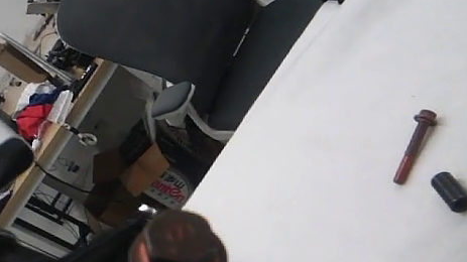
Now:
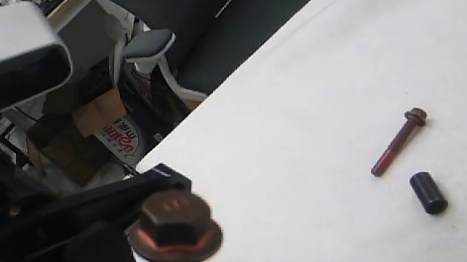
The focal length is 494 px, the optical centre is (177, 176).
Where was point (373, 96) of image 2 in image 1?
[381, 106]
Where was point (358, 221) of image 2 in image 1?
[389, 233]
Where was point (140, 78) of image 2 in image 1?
[176, 129]
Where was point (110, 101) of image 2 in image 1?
[152, 157]
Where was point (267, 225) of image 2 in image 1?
[304, 253]
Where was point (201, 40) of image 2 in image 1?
[224, 82]
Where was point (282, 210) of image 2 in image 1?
[316, 235]
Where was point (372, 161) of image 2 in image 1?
[392, 171]
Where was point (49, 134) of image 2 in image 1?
[103, 200]
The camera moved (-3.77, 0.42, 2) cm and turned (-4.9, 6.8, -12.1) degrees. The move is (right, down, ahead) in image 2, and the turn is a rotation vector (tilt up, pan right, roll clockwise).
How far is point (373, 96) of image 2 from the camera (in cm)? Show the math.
Match in image 1: (381, 106)
Lens distortion: small
With the camera's turn undone = (381, 106) rotated by (4.9, -6.8, 12.1) degrees = (332, 104)
Shift in x = 332 - 373 = -41 px
Pixels from centre = 332 - 177 = 155 px
Depth = (focal length × move right - pixels from centre × move ahead) / shift = (494 × (-3.77) - 155 × 2) / (-41) = (-1862.38 - 310) / (-41) = -2172.38 / (-41) = 53.0 cm
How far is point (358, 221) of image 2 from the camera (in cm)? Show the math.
Match in image 1: (389, 233)
Lens distortion: small
With the camera's turn undone = (389, 233) rotated by (4.9, -6.8, 12.1) degrees = (310, 224)
Shift in x = 310 - 358 = -48 px
Pixels from centre = 310 - 177 = 133 px
Depth = (focal length × move right - pixels from centre × move ahead) / shift = (494 × (-3.77) - 133 × 2) / (-48) = (-1862.38 - 266) / (-48) = -2128.38 / (-48) = 44.3 cm
